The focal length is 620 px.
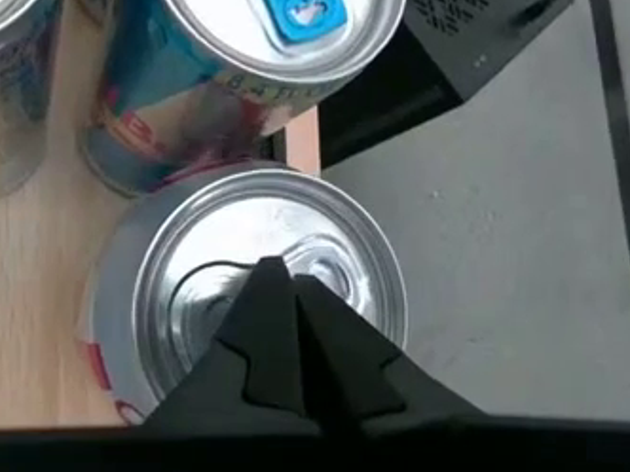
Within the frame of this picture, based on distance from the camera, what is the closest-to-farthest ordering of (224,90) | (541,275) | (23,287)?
(224,90) → (23,287) → (541,275)

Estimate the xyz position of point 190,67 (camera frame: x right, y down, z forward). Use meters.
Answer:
(-0.022, -0.029, 0.103)

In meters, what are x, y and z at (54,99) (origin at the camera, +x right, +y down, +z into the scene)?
(-0.094, -0.049, 0.209)

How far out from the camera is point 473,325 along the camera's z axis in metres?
1.25

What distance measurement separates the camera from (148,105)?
4.93 inches

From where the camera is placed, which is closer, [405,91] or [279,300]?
[279,300]

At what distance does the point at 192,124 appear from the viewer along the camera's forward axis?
124 millimetres

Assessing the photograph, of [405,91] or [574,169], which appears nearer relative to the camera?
[405,91]

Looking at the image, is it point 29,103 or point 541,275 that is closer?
point 29,103

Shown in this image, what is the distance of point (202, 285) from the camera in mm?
112

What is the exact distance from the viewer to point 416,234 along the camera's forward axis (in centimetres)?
121.8

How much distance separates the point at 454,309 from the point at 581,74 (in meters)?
0.67

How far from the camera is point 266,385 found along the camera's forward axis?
6.7 cm

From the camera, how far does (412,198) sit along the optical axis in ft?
4.03

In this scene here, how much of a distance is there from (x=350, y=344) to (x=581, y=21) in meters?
1.66

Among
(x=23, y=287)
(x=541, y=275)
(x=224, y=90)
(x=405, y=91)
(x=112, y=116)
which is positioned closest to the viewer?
(x=224, y=90)

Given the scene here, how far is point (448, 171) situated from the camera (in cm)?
127.5

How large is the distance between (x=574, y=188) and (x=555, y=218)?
0.10m

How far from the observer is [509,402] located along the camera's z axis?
126.4 cm

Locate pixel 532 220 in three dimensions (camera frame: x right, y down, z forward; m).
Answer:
(0.443, -0.034, 1.351)

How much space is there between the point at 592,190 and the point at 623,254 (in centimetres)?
15.4

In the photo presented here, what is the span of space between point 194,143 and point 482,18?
62.2cm

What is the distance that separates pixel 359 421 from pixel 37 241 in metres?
0.17
